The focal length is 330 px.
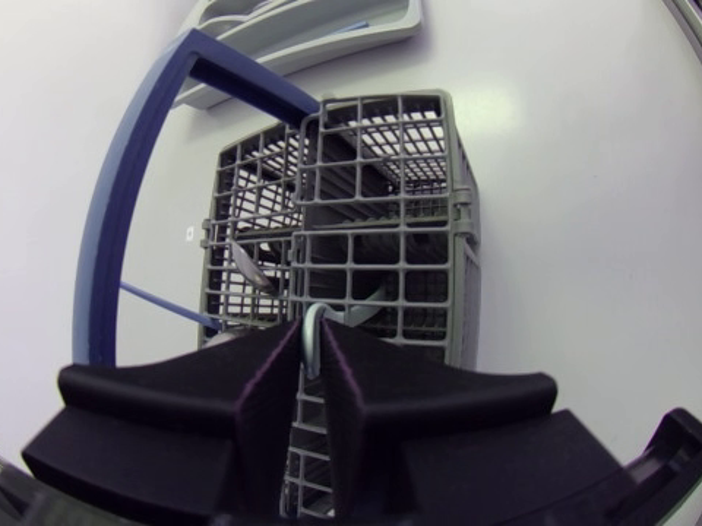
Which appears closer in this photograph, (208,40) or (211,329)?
(208,40)

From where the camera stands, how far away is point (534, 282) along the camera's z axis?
8.22 inches

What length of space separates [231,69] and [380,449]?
126 millimetres

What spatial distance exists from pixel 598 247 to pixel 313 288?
0.199 metres

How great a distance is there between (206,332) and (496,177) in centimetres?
22.8

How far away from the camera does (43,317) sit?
0.380 meters

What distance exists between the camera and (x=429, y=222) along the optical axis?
0.130 m

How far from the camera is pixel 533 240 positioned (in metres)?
0.212

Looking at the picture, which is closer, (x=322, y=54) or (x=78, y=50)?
(x=322, y=54)

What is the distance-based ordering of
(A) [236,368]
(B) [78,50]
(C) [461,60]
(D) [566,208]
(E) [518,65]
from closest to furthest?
(A) [236,368]
(D) [566,208]
(E) [518,65]
(C) [461,60]
(B) [78,50]

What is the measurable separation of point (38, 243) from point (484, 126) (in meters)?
0.660

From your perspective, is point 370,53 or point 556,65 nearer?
point 556,65

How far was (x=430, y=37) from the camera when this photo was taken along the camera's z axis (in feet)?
0.867

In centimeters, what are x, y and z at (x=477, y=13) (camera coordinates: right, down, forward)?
(13.4, -24.0, 24.2)

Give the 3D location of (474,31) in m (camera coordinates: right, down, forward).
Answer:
(0.125, -0.215, 0.243)

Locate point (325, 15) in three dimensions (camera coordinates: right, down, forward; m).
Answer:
(-0.022, -0.286, 0.306)

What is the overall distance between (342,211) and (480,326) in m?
0.138

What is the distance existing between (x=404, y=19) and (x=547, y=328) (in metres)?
0.282

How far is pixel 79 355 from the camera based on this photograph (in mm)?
64

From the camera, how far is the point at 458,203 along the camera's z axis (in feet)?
0.402

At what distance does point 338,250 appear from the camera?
0.507ft

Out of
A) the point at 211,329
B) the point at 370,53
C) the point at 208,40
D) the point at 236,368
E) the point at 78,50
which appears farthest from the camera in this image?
the point at 78,50

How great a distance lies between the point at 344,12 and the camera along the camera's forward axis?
0.300 meters
